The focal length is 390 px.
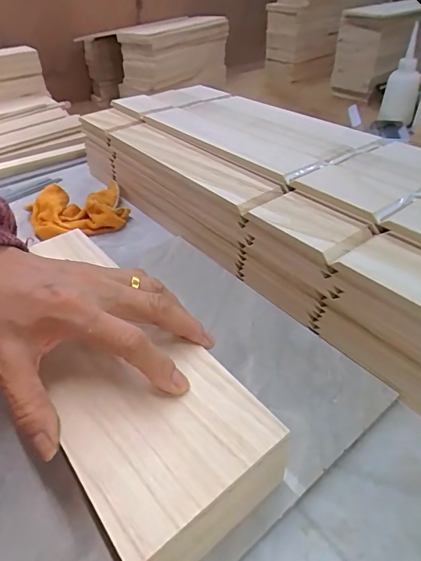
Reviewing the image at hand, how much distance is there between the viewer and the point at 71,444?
0.216 metres

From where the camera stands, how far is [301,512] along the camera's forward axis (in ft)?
0.812

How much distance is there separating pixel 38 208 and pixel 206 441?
43.0 centimetres

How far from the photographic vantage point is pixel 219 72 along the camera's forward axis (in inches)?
39.98

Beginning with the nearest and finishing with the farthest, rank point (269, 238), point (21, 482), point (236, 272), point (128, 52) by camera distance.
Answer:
point (21, 482) → point (269, 238) → point (236, 272) → point (128, 52)

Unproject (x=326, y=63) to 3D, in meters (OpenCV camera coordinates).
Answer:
(0.326, -0.611, 1.077)

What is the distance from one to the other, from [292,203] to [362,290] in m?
0.117

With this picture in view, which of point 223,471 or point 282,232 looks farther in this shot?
point 282,232

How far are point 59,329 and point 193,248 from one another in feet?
0.858

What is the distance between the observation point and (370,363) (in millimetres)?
309

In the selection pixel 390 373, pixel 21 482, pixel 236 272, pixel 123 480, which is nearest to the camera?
pixel 123 480

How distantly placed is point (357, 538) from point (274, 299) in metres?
0.199

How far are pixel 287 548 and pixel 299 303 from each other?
7.28 inches

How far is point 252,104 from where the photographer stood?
0.584m

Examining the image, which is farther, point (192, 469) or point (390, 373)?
point (390, 373)

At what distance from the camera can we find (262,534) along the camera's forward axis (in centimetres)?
23.4

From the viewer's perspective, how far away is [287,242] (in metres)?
0.324

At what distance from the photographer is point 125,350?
21.7cm

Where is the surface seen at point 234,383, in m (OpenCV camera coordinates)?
(0.015, 0.063, 0.241)

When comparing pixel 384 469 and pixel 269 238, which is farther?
pixel 269 238

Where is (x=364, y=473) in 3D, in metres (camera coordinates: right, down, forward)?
(0.105, 0.131, 0.264)

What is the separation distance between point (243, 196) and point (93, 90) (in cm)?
83.3

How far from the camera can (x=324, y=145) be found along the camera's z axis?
0.444 meters
